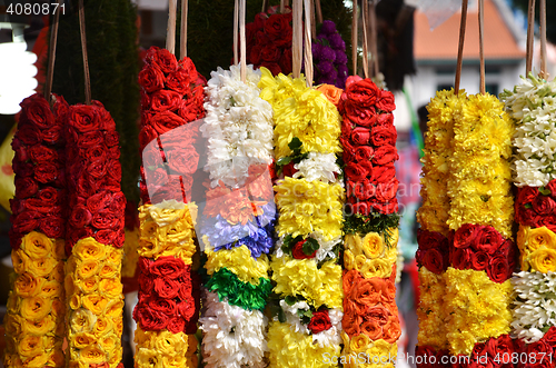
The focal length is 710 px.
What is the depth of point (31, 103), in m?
0.962
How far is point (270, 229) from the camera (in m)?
0.951
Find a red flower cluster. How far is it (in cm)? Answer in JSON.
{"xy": [166, 116], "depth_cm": 91.0}
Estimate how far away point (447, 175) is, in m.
0.999
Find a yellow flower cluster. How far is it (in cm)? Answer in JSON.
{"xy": [438, 160], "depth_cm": 100.0}
